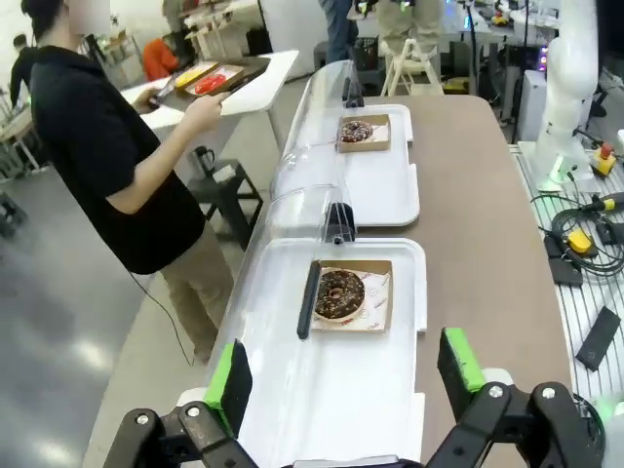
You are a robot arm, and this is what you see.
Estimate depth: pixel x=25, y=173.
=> Looking through the camera, pixel x=25, y=173 is about 324 cm away.
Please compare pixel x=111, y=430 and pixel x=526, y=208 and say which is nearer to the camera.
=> Of pixel x=111, y=430 and pixel x=526, y=208, the one in front from the camera's view is pixel x=526, y=208.
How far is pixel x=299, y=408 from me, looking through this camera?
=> The distance from the camera to pixel x=299, y=408 comes out to 46 cm.
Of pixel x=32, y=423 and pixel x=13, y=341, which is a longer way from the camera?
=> Of the pair pixel x=32, y=423 and pixel x=13, y=341, the one farther out is pixel x=13, y=341.
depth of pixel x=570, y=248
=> The distance from the camera to pixel x=570, y=248 comes out to 77 cm.
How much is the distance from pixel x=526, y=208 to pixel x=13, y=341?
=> The Euclidean distance from pixel x=526, y=208 to pixel x=13, y=341 measures 253 cm.
